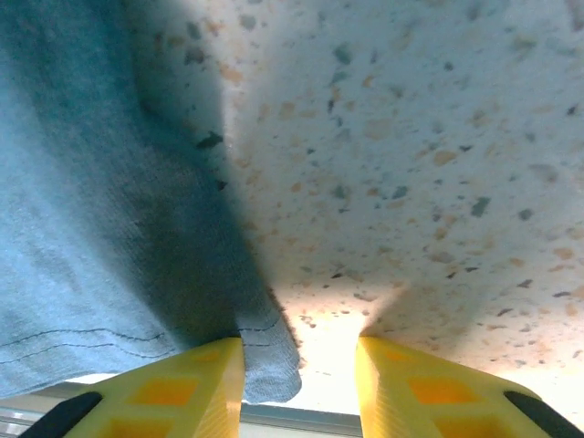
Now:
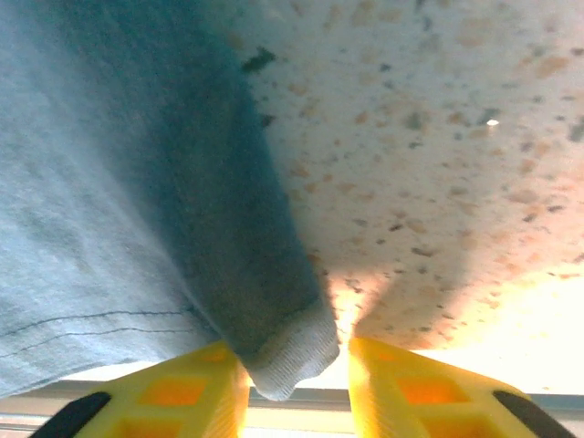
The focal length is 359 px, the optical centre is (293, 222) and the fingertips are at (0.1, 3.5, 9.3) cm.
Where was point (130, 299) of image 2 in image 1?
[111, 321]
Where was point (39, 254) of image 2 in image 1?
[40, 278]
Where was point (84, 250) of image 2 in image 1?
[77, 275]
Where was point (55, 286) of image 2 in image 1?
[53, 304]
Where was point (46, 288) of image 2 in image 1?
[46, 305]
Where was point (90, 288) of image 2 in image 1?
[82, 307]
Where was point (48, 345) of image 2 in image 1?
[47, 353]
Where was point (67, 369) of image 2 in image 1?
[63, 374]
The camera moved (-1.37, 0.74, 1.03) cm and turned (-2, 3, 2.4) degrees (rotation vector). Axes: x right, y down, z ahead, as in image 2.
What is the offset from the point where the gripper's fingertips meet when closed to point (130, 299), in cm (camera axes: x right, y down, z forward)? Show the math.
Match in image 1: (111, 321)
Lens distortion: small
Without the rotation = (111, 321) rotated by (2, -3, -2.4) degrees = (93, 318)
Disparity in x = 93 - 130 = -37 px
Pixels from centre = 93 - 293 = -200 px
Depth = (focal length * move right - pixels from centre * move ahead) / disparity = (359 * (-1.37) - (-200) * 1.03) / (-37) = (-491.83 - (-206)) / (-37) = -285.83 / (-37) = 7.7 cm
Right of the camera = (x - centre x) * depth / focal length = (130 - 293) * 7.7 / 359 = -3.5 cm
Down from the camera = (y - centre y) * depth / focal length = (299 - 222) * 7.7 / 359 = 1.7 cm
Offset = (right, down, depth) - fingertips = (-3.5, 1.7, 7.7) - (0.1, 3.5, 9.3) = (-3.6, -1.8, -1.6) cm
Would the fingertips close on that exact spot? no
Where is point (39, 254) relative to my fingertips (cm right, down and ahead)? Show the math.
Match in image 1: (40, 278)
Lens distortion: small
Without the rotation = (40, 278) rotated by (2, -3, -2.4) degrees = (15, 278)
Disparity in x = 15 - 39 = -24 px
Pixels from centre = 15 - 293 = -278 px
Depth = (focal length * move right - pixels from centre * move ahead) / disparity = (359 * (-1.37) - (-278) * 1.03) / (-24) = (-491.83 - (-286.34)) / (-24) = -205.49 / (-24) = 8.6 cm
Right of the camera = (x - centre x) * depth / focal length = (39 - 293) * 8.6 / 359 = -6.1 cm
Down from the camera = (y - centre y) * depth / focal length = (254 - 222) * 8.6 / 359 = 0.8 cm
Offset = (right, down, depth) - fingertips = (-6.1, 0.8, 8.6) - (0.1, 3.5, 9.3) = (-6.2, -2.7, -0.7) cm
Would the fingertips close on that exact spot? no
